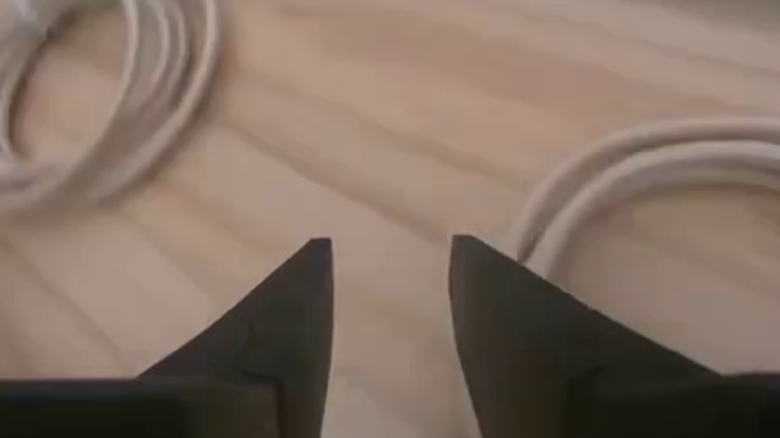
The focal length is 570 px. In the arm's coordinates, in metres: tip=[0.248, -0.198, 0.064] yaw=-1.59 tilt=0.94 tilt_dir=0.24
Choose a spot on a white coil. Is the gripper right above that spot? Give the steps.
White coil: at (719, 196)
Where the gripper would land: (466, 350)
Error right in the picture ≈ 0.081 m
Error up in the picture ≈ 0.039 m
Picture right, in the arm's axes = (cos(yaw), sin(yaw)) = (cos(-1.59), sin(-1.59)) = (-0.019, -1.000)
Picture up, in the arm's axes = (-sin(yaw), cos(yaw)) = (1.000, -0.019)
Move = error right × picture right + error up × picture up = 0.081 × (-0.019, -1.000) + 0.039 × (1.000, -0.019) = (0.037, -0.082) m
Target = tip + move = (0.248, -0.198) + (0.037, -0.082) = (0.285, -0.280) m
Distance to move = √(0.037² + (-0.082)²) = 0.090 m
Lined up (within 0.02 m)? 0.090 ≥ 0.02, so no
